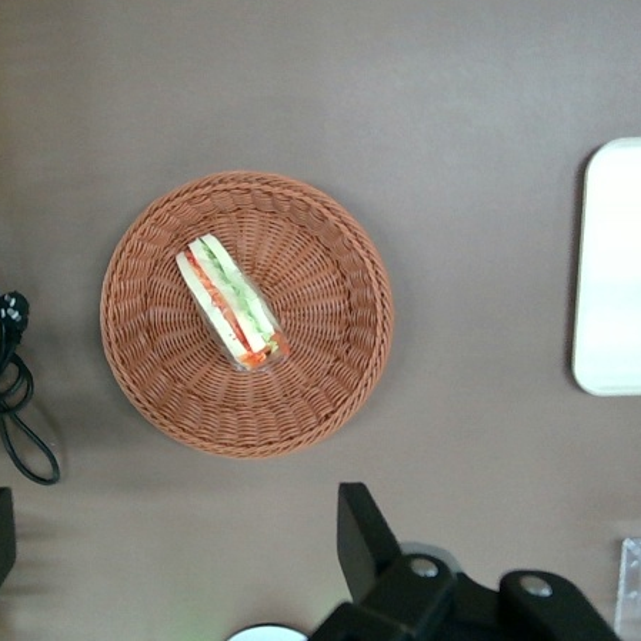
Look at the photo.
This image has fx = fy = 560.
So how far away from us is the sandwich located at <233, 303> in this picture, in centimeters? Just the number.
51.4
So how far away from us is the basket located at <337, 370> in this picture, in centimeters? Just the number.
59.0
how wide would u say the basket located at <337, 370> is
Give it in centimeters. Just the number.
29.4
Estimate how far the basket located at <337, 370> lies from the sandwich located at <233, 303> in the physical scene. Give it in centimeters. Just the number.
15.1
